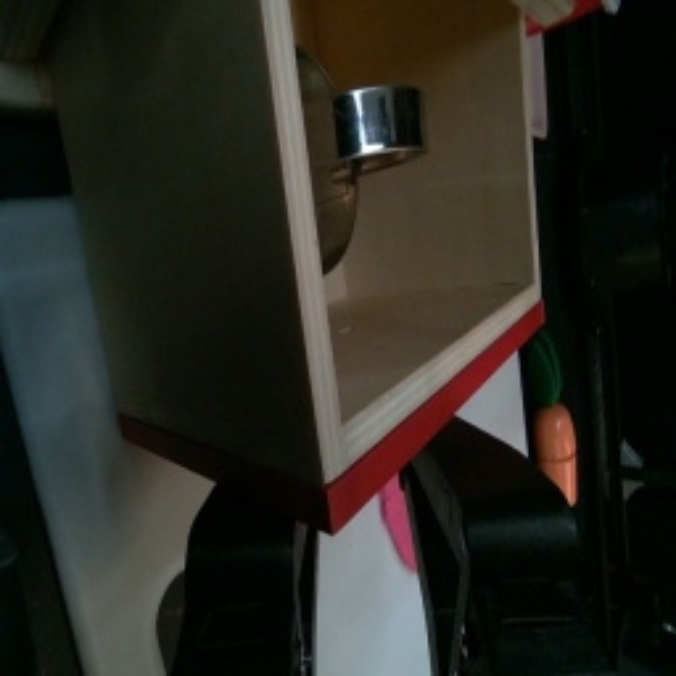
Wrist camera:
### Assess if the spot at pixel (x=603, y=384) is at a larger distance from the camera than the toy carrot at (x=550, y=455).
Yes

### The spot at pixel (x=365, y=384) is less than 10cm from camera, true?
Yes

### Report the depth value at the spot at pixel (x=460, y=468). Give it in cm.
Estimated at 8.4cm.

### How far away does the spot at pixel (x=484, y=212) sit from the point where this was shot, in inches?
4.7in or so.

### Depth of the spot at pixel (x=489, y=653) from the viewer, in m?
The spot at pixel (x=489, y=653) sits about 0.063m away.

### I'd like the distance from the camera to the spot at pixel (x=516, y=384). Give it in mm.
333mm from the camera.

